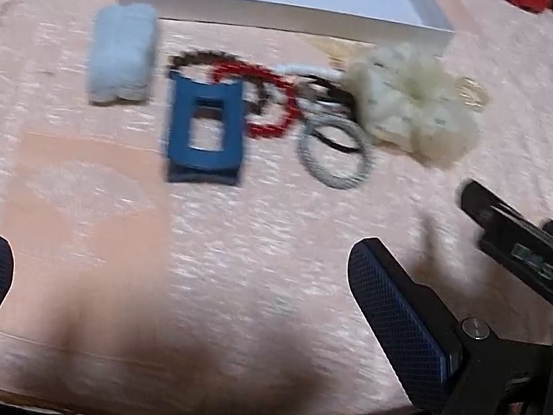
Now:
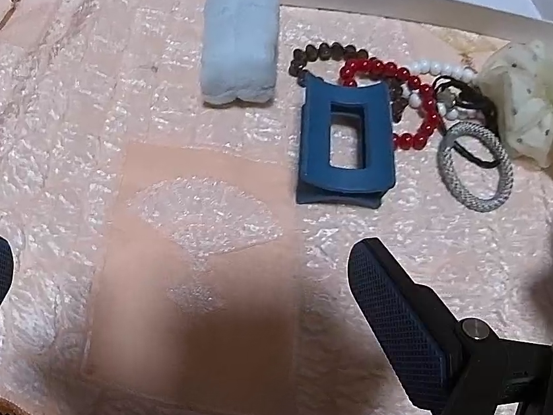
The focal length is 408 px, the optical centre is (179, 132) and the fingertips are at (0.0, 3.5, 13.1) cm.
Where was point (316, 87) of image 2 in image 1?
[182, 85]
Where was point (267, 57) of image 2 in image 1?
[141, 61]
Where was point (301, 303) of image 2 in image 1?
[169, 263]
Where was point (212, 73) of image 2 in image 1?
[95, 75]
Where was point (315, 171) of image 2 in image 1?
[178, 153]
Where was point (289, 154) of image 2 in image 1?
[161, 142]
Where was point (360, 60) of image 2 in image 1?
[229, 63]
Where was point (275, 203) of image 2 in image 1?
[147, 182]
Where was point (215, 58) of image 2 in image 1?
[97, 63]
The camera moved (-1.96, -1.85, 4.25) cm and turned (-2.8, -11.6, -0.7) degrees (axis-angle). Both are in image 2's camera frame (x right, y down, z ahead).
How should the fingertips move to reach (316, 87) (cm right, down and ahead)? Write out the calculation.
Same point in image 1: (182, 85)
Lens distortion: too large to triangulate
Depth ≈ 20.8 cm
Right of the camera ≈ 7.3 cm
Down from the camera ≈ -2.4 cm
From the fingertips = (right, down, depth) - fingertips = (7.3, -2.4, 20.8) - (0.0, 3.5, 13.1) = (7.3, -5.9, 7.7) cm
Is that point where the fingertips would close? no
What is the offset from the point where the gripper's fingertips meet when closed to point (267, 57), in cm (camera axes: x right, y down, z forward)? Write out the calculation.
Same point in image 1: (141, 61)
Lens distortion: too large to triangulate
Depth ≈ 21.7 cm
Right of the camera ≈ 4.8 cm
Down from the camera ≈ -4.1 cm
From the fingertips = (right, down, depth) - fingertips = (4.8, -4.1, 21.7) - (0.0, 3.5, 13.1) = (4.8, -7.6, 8.6) cm
Is that point where the fingertips would close? no
